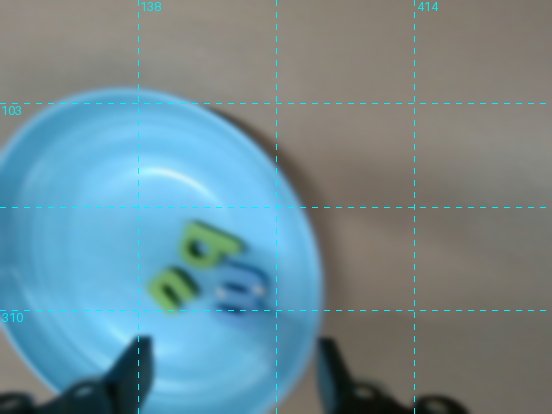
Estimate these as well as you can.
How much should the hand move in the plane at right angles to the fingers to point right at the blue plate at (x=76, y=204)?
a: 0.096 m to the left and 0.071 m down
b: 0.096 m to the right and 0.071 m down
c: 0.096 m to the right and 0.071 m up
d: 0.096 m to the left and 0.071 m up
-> d
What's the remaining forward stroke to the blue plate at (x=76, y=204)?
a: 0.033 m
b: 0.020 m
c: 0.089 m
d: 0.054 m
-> d
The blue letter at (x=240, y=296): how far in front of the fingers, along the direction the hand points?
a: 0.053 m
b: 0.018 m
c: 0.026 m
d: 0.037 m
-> d
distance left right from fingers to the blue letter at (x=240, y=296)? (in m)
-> 0.001 m to the right
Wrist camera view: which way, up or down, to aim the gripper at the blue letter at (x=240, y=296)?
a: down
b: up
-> b
